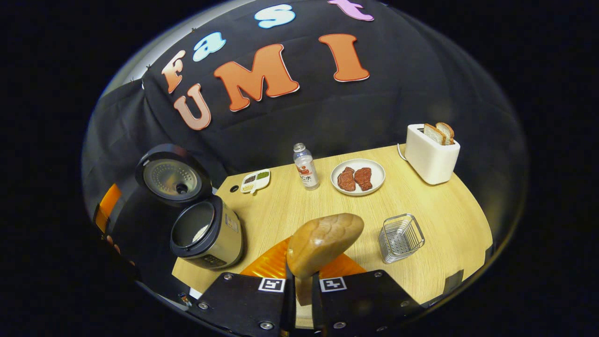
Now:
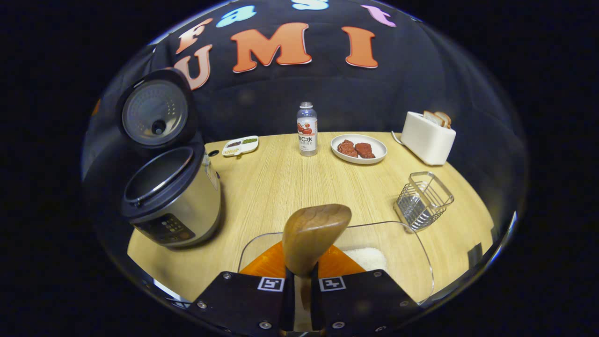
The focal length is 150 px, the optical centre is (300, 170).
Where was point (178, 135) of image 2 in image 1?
[199, 192]
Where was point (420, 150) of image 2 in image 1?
[422, 169]
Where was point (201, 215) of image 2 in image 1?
[228, 250]
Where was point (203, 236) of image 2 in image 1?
[232, 263]
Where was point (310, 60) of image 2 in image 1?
[298, 86]
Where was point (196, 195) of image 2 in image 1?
[223, 238]
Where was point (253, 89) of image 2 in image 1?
[255, 125]
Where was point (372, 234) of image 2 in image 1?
hidden
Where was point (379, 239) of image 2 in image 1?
hidden
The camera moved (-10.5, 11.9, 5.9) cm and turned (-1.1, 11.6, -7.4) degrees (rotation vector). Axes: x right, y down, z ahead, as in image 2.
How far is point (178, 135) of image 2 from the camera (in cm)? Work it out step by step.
Same point in image 1: (199, 192)
Lens distortion: too large to triangulate
Depth ~ 25.4 cm
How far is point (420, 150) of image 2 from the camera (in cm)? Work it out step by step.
Same point in image 1: (422, 169)
Lens distortion: too large to triangulate
Depth ~ 40.5 cm
